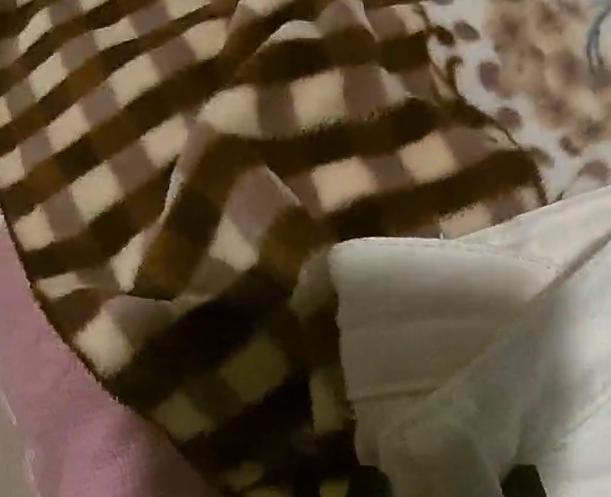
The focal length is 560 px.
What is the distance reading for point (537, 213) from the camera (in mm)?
163

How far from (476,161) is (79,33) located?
161mm

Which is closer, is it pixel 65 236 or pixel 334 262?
pixel 334 262

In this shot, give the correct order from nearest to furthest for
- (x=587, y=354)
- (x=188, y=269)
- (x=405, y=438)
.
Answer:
(x=405, y=438) < (x=587, y=354) < (x=188, y=269)

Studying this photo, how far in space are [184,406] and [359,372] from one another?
5.7cm

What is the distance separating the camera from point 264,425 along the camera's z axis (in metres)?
0.155

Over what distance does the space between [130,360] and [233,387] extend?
0.102 feet

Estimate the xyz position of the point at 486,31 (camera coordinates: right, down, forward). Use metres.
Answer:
(0.067, -0.089, 0.201)

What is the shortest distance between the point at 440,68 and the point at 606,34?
0.089 metres

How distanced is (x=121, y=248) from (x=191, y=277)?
29 mm

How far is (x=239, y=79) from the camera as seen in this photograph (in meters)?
0.169

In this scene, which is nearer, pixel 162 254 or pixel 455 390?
pixel 455 390

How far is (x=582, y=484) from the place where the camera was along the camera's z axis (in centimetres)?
12.8

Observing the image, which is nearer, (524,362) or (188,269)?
(524,362)

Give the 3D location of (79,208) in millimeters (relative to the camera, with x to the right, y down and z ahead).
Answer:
(-78, -15, 177)

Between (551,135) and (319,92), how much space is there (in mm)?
88

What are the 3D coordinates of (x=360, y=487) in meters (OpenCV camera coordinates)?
(0.010, 0.047, 0.103)

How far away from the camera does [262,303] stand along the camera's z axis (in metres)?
0.161

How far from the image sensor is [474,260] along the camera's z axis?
147mm

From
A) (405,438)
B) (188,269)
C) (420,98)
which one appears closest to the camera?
(405,438)

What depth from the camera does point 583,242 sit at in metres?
0.157

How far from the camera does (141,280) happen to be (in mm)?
166

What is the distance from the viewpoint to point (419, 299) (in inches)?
5.44
